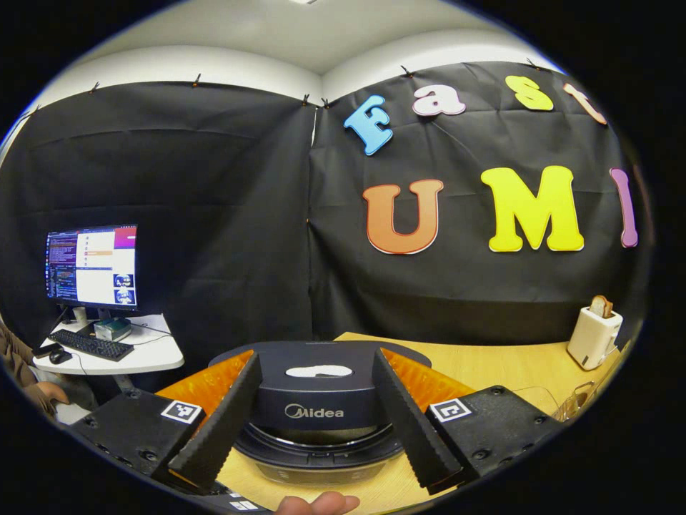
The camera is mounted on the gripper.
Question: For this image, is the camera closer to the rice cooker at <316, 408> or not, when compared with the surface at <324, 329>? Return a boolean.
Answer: True

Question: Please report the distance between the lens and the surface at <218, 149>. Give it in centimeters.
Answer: Roughly 72 cm.

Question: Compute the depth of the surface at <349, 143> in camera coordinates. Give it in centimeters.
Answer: That's 87 cm.

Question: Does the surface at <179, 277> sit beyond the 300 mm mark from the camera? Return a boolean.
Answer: True

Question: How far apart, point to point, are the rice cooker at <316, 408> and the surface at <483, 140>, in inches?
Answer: approx 32 in

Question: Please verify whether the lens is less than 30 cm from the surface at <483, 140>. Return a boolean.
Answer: False

